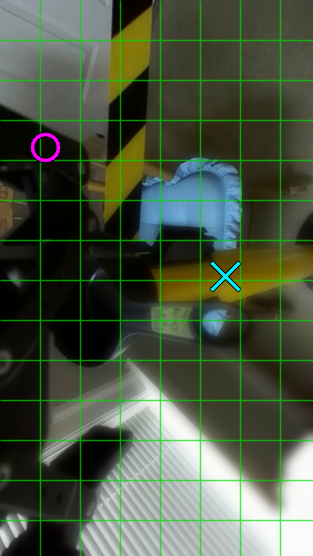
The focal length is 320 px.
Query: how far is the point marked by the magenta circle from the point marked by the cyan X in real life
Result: 24.5 centimeters
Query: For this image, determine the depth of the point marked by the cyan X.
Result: 31.2 centimeters from the camera.
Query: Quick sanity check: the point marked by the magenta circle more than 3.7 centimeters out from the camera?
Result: yep
